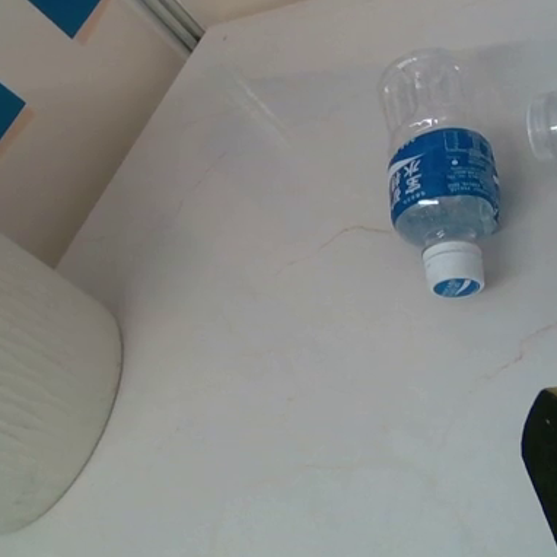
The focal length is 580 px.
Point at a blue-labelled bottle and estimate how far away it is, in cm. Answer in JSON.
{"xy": [441, 169], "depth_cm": 32.0}
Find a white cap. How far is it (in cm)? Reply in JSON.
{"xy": [454, 271], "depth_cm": 30.6}
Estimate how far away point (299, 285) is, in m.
0.42
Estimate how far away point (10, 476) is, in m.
0.42
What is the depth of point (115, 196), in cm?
70.5
